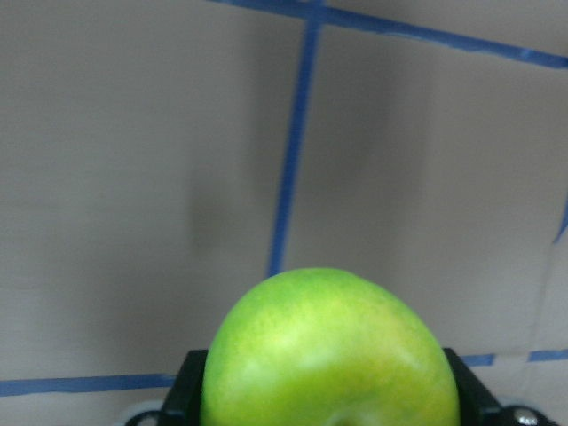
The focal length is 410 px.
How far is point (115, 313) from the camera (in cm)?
25.6
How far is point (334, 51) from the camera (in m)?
0.27
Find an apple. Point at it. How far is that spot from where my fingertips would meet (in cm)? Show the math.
Where the fingertips would meet: at (318, 362), depth: about 16.0 cm
Apple: at (318, 348), depth: about 11.7 cm
Forward = object depth - fingertip depth = 11.7 - 16.0 = -4.3 cm
Right of the fingertips: about -0.3 cm
Down from the fingertips: about -1.9 cm
Straight-line distance = sqrt(forward^2 + right^2 + down^2) = sqrt((-4.3)^2 + (-0.3)^2 + (-1.9)^2) = 4.7 cm
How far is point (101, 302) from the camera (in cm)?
25.2
